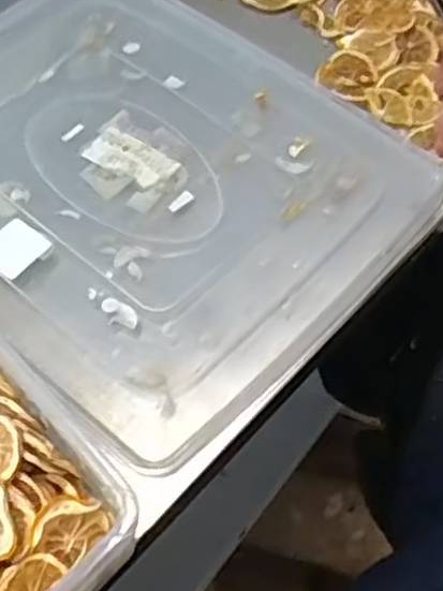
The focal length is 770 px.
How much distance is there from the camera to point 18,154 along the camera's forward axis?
20.68 inches

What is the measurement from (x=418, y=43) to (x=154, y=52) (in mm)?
189

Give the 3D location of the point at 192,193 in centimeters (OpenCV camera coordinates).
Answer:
(-1.9, -6.6, 50.4)

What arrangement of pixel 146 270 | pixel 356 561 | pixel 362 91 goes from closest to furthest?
pixel 146 270, pixel 362 91, pixel 356 561

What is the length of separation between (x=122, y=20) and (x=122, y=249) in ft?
0.683

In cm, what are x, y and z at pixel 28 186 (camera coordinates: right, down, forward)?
(-12.6, -7.1, 51.0)

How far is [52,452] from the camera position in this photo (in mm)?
390

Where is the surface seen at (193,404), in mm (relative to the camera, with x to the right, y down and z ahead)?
(-16, 62, 428)

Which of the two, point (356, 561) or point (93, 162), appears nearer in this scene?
point (93, 162)

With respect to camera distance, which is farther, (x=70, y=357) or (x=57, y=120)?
(x=57, y=120)

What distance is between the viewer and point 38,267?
48.0 centimetres

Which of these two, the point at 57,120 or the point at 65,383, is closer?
the point at 65,383

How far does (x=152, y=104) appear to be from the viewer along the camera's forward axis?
21.52 inches

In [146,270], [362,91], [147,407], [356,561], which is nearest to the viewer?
[147,407]

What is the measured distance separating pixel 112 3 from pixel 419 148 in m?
0.262

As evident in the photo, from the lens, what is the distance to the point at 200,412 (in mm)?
425

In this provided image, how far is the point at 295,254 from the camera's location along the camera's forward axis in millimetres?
478

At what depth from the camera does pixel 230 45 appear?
579 mm

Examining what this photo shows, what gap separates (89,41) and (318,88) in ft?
0.568

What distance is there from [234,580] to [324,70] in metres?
0.734

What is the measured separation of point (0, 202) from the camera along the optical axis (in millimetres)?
507

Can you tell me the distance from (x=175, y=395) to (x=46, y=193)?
0.552 ft

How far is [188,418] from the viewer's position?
0.424m
